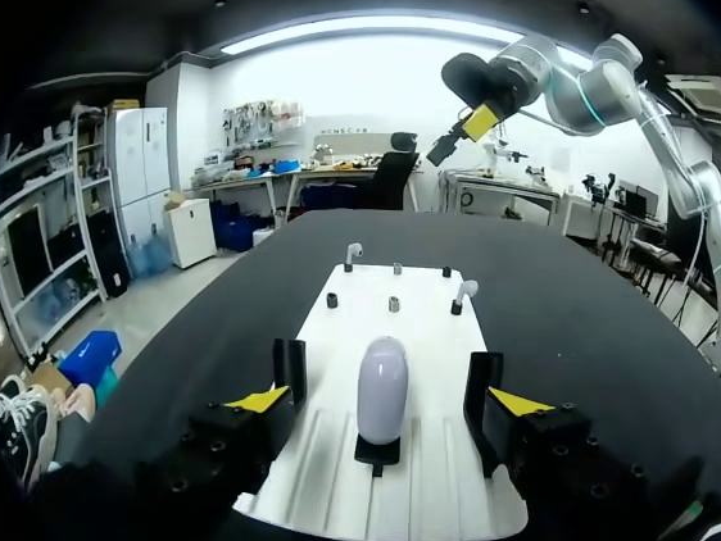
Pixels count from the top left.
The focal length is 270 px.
Given 0.4 metres, is point [408, 318] nearer the camera than that?
Answer:
yes
Please determine how far apart the black angled stand at pixel [376, 454] and point [293, 122] are. No need to be exact. Tell me briefly.
Answer:
approx 3.4 metres
Estimate the distance between the camera and the black angled stand at pixel [376, 454]. No need to be exact. Tell me briefly.
Answer:
About 0.1 metres from the camera.
What's the depth to point [180, 154]? No need to be exact. Tell me briefly.
Answer:
2.6 metres from the camera.
How far does point [477, 180] lie from the point of view of this shot? No need to be exact. Answer in a sentence.
Answer:
It's 2.0 metres away.
please estimate depth for point [338, 235]
No need to be exact. Answer in a sentence.
Answer:
I'd estimate 0.5 metres.
